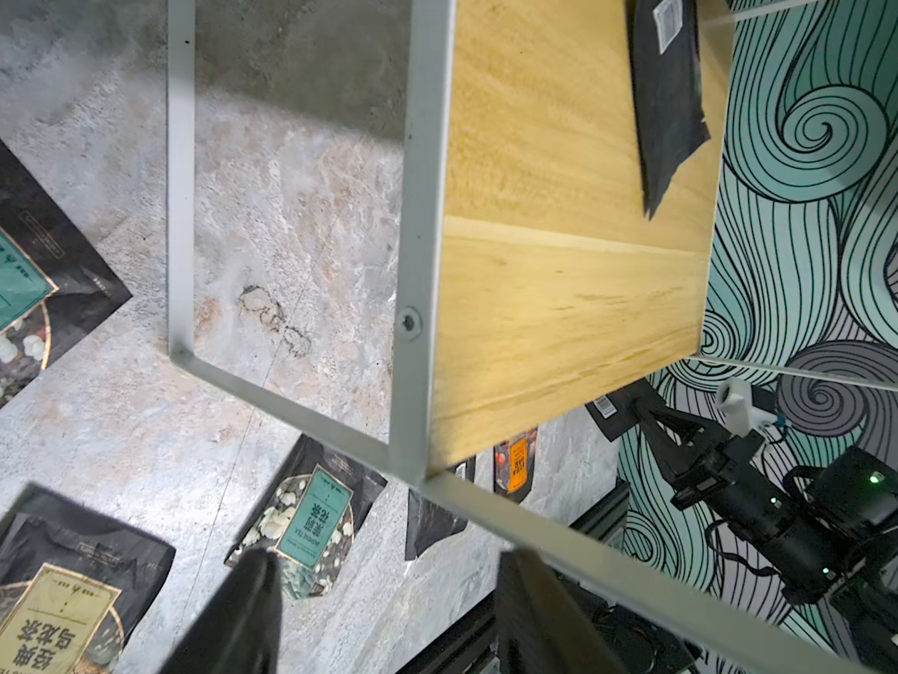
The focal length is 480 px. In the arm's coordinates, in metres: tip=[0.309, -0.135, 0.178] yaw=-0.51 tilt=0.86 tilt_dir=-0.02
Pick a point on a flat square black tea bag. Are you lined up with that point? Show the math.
Flat square black tea bag: at (669, 74)
Where the gripper would land if it went straight down: (116, 396)
Gap right in the image ≈ 0.165 m
Gap up in the image ≈ 0.127 m
Image right, in the arm's axes = (cos(yaw), sin(yaw)) = (cos(-0.51), sin(-0.51)) = (0.873, -0.488)
Image up, in the arm's axes = (-sin(yaw), cos(yaw)) = (0.488, 0.873)
Move = gap right × image right + gap up × image up = 0.165 × (0.873, -0.488) + 0.127 × (0.488, 0.873) = (0.206, 0.030) m
New position = tip + move = (0.309, -0.135) + (0.206, 0.030) = (0.515, -0.105) m
Length of the move = √(0.206² + 0.030²) = 0.208 m
Lined up (within 0.02 m)? 0.208 ≥ 0.02, so no
